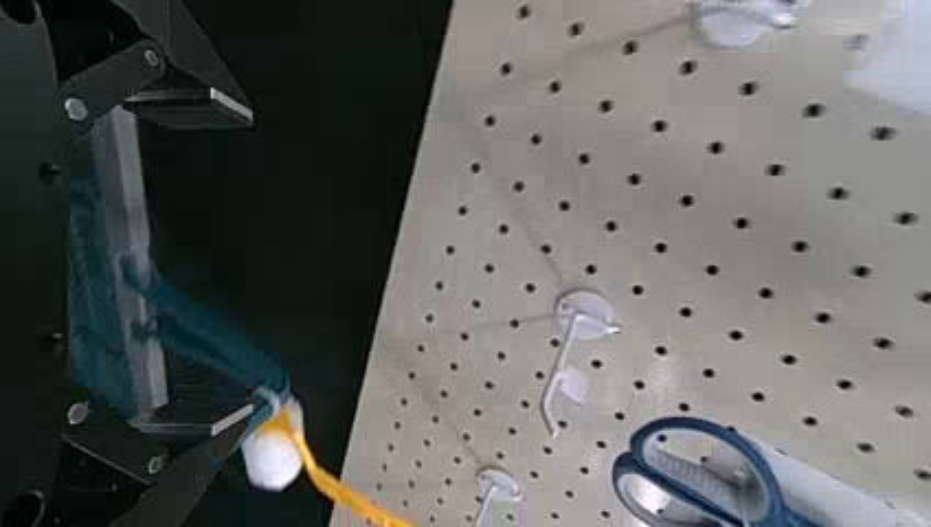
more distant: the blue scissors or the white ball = The white ball.
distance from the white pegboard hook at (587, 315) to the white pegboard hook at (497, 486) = 174 mm.
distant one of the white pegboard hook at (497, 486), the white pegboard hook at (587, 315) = The white pegboard hook at (497, 486).
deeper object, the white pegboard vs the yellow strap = The yellow strap.
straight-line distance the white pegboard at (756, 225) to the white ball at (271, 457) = 344 mm.
